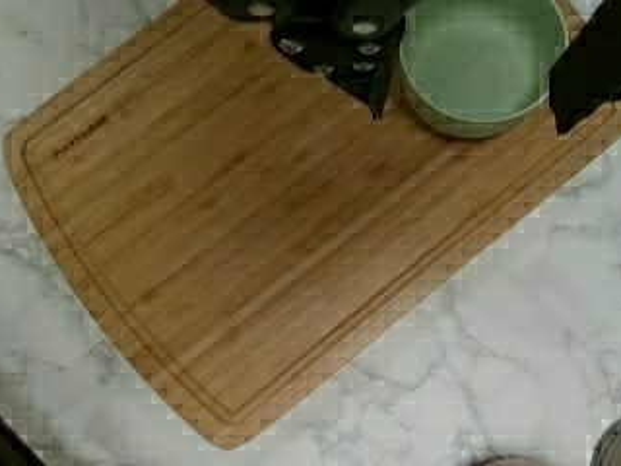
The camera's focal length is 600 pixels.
how far apart the green bowl at (484, 59) and the wooden cutting board at (255, 241)
(in mm)
around 216mm
What is the depth value of the wooden cutting board at (255, 241) in mm?
around 439mm
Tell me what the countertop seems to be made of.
The countertop seems to be made of white marble with grey veins, or a material that imitates it.
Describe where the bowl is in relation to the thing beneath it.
The green bowl is sitting on top of the wooden cutting board.
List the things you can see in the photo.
A cutting board, a green bowl, a marble-patterned countertop, black gripper parts and some partly visible objects at the bottom edge are in view.
